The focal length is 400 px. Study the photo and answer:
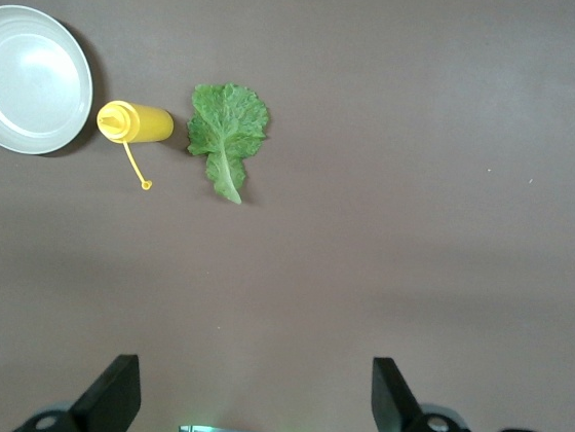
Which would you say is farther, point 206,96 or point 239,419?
point 239,419

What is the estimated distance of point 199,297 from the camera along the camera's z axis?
0.65 metres

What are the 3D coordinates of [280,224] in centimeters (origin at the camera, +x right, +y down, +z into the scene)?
(-1.1, 1.4, 61.8)

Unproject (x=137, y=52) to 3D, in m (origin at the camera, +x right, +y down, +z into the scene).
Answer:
(-0.217, -0.235, 0.572)

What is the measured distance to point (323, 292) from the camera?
63.9 cm

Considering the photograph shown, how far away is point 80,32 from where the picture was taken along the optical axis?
568mm

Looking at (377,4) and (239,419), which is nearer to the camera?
(377,4)

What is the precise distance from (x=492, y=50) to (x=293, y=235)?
1.265 ft

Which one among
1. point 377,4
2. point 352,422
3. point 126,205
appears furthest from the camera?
point 352,422

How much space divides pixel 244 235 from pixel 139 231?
6.65 inches

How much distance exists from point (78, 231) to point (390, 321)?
0.52 metres

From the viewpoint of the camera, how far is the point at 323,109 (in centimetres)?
58.0

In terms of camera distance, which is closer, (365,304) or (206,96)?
(206,96)

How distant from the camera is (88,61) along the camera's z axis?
0.58 m

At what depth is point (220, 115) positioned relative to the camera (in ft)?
1.87

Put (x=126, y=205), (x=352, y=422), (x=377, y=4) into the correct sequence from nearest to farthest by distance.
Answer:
(x=377, y=4)
(x=126, y=205)
(x=352, y=422)

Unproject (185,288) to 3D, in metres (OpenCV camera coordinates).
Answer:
(-0.167, 0.118, 0.645)

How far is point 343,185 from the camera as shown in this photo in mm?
602

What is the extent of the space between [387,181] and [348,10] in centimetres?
24.5

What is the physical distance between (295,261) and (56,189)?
39.1 cm

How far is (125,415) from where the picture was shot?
136 millimetres

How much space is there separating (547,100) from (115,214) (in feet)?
2.18

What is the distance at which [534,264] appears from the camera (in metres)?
0.62
